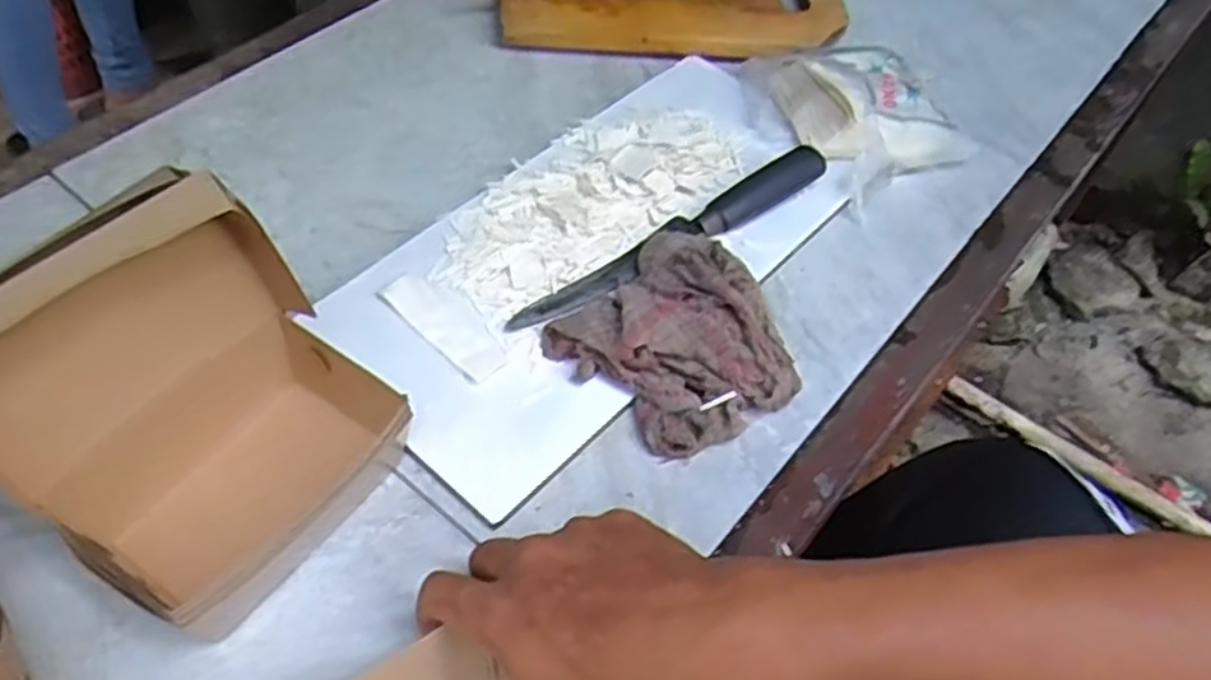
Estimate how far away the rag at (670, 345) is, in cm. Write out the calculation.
Edges: (648, 240), (785, 406)
True size across the line of sight ≈ 12.7 cm
Size in pixels = sqrt((785 - 648)^2 + (406 - 240)^2) = 215 px
Focal length ≈ 890 px
Depth = focal length * true size / size in pixels = 890 * 12.7 / 215 = 52.6 cm
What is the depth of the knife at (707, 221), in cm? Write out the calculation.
Edges: (514, 331), (821, 154)
True size across the line of sight ≈ 23.0 cm
Size in pixels = sqrt((821 - 514)^2 + (331 - 154)^2) = 354 px
Depth = focal length * true size / size in pixels = 890 * 23.0 / 354 = 57.8 cm
